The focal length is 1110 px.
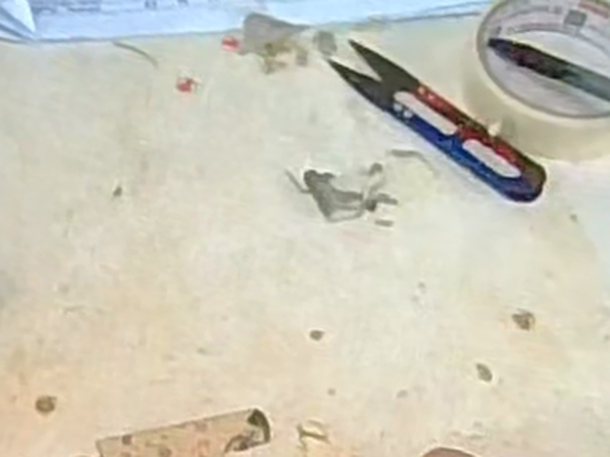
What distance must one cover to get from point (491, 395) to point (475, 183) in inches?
3.99

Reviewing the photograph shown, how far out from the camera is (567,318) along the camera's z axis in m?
0.464

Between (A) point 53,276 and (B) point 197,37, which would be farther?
(B) point 197,37

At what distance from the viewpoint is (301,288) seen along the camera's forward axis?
1.528ft

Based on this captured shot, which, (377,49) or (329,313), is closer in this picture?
(329,313)

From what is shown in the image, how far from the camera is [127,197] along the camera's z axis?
0.484m

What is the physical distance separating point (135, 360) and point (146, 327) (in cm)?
1.6

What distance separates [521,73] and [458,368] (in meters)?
0.162

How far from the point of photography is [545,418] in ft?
1.439

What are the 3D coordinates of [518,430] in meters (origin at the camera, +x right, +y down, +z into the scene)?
(0.081, 0.078, 0.435)

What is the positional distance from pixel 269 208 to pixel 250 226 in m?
0.012

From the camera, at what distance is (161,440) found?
42.0cm

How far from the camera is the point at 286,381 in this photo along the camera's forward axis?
1.440ft

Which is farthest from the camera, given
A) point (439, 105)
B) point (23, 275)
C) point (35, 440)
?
point (439, 105)

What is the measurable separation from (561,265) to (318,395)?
0.398 feet

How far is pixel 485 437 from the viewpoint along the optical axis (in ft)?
1.418

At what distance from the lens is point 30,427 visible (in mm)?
418

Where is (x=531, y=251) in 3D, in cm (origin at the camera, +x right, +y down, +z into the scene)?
(9.5, 1.0, 48.0)

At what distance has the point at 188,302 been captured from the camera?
1.502ft

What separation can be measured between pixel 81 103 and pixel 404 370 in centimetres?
19.7

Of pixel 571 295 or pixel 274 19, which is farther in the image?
pixel 274 19

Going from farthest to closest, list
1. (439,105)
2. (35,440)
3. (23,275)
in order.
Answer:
(439,105) → (23,275) → (35,440)

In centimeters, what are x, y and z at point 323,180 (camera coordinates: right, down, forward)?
(0.8, -2.1, 48.5)
